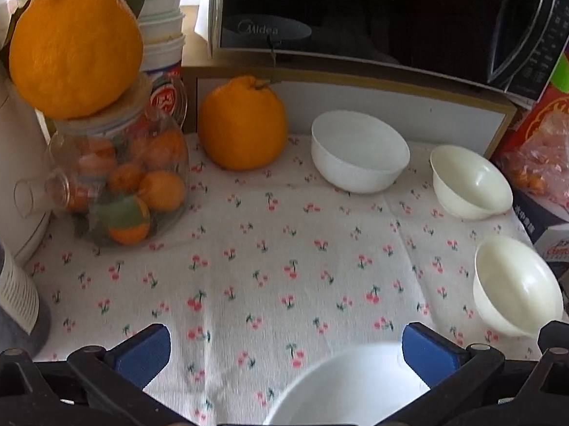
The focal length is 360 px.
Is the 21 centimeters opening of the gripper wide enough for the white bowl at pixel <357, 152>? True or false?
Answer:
true
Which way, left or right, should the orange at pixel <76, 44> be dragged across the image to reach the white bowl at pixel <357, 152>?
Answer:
right
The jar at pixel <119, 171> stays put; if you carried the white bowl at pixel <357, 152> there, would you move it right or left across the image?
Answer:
left
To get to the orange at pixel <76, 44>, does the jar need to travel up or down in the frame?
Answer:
up
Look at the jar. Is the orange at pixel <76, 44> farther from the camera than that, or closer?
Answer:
closer
